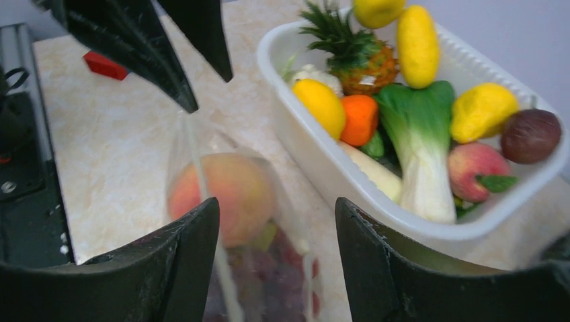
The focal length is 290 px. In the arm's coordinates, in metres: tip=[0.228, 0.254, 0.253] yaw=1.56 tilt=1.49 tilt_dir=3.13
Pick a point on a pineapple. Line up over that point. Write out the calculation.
Pineapple: at (349, 57)
Spot straight below the gripper: (260, 296)
Error right in the image ≈ 0.108 m
Error up in the image ≈ 0.296 m
Image right, in the arm's axes = (cos(yaw), sin(yaw)) = (cos(1.56), sin(1.56)) = (0.011, 1.000)
Image up, in the arm's axes = (-sin(yaw), cos(yaw)) = (-1.000, 0.011)
Move = error right × image right + error up × image up = 0.108 × (0.011, 1.000) + 0.296 × (-1.000, 0.011) = (-0.295, 0.111) m
Goal = tip + move = (0.228, 0.254) + (-0.295, 0.111) = (-0.067, 0.365) m
Distance to move = √((-0.295)² + 0.111²) = 0.315 m
Lined up already (within 0.02 m)? 0.315 ≥ 0.02, so no
